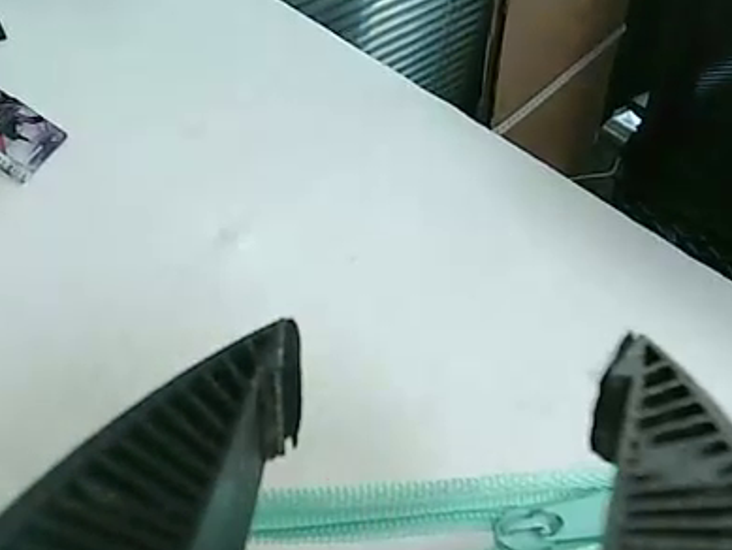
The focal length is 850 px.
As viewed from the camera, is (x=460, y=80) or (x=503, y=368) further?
(x=460, y=80)

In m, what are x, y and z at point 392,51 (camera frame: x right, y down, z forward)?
(0.035, -0.294, 1.101)

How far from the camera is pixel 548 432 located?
0.417 m

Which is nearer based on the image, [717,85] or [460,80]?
[717,85]

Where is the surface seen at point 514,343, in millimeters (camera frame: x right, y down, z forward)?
(78, 36, 450)

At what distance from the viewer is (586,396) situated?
431mm

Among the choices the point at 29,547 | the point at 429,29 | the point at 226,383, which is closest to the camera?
the point at 29,547

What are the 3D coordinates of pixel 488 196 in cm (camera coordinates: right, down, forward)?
(7.5, -4.8, 51.8)

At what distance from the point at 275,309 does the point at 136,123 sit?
170 mm

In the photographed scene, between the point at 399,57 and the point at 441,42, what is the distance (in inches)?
3.29

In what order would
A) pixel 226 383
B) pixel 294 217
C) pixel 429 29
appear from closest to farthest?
pixel 226 383 → pixel 294 217 → pixel 429 29

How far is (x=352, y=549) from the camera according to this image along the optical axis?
0.366 m

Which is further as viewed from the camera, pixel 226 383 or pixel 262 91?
pixel 262 91

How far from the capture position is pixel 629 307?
47.3cm

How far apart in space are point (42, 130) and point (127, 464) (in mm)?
447

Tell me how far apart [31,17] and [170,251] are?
24.6 cm

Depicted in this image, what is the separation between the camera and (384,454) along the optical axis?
401mm

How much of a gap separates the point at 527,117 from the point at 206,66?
74.6cm

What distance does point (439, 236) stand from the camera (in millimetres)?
493

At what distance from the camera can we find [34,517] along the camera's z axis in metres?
0.089

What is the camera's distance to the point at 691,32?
1.821 feet

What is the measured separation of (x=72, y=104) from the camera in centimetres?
53.3

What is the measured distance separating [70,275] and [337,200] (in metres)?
0.156
